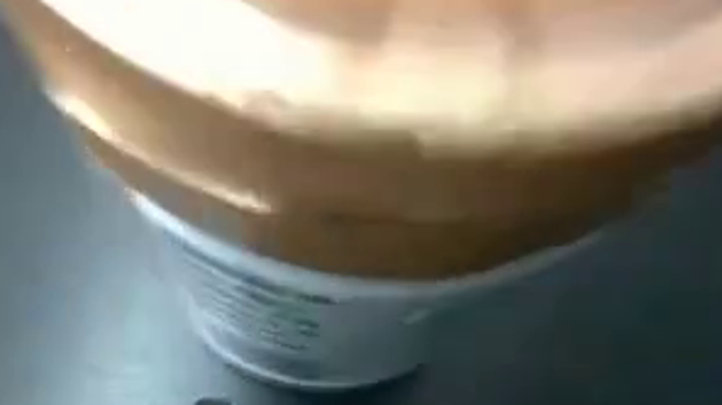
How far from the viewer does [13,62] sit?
0.508ft

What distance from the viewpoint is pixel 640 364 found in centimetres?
15.0

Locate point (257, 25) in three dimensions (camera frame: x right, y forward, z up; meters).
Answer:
(-0.005, 0.042, 0.009)

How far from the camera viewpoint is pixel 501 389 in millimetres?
145

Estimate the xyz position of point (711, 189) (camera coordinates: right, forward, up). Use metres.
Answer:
(0.070, 0.163, 0.002)

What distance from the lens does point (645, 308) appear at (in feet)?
0.504

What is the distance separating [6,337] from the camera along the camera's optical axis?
0.137 metres

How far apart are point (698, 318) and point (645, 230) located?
0.065ft

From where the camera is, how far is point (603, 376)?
148mm

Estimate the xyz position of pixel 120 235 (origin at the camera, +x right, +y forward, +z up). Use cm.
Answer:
(-4.5, 14.6, -0.6)

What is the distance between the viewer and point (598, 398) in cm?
14.6

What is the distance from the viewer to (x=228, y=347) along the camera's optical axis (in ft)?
0.413

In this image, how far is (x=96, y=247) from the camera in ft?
0.475
